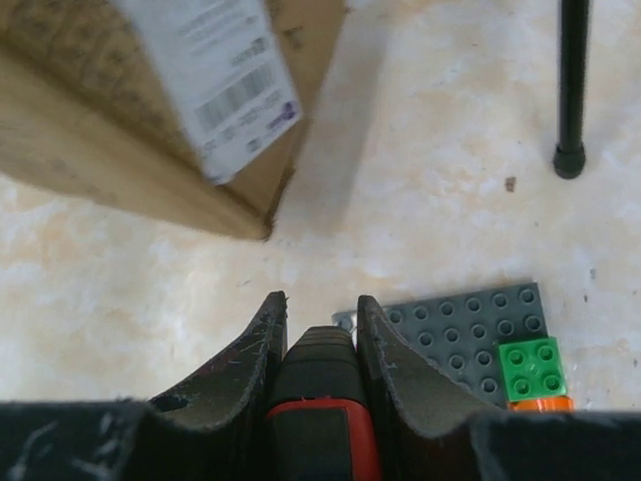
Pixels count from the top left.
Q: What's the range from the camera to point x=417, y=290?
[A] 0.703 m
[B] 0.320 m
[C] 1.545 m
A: [B]
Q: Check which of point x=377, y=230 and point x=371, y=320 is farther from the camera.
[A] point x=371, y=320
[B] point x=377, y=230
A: [B]
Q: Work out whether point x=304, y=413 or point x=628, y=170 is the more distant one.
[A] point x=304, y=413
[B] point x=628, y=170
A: [B]
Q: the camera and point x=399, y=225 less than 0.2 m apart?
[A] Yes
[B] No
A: [B]
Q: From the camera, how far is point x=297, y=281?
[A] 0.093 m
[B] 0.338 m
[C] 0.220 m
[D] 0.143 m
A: [B]
